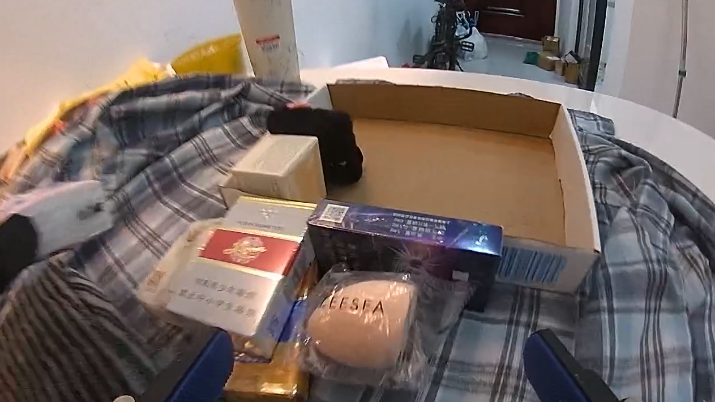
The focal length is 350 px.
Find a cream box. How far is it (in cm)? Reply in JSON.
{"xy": [278, 167], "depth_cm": 20.6}
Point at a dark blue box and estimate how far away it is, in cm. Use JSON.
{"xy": [406, 243], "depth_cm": 16.5}
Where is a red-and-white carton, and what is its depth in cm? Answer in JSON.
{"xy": [233, 274], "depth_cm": 16.1}
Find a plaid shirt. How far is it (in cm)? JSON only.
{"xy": [660, 306], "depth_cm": 15.5}
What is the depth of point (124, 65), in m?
0.567
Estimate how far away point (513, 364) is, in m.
0.158
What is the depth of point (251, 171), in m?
0.206
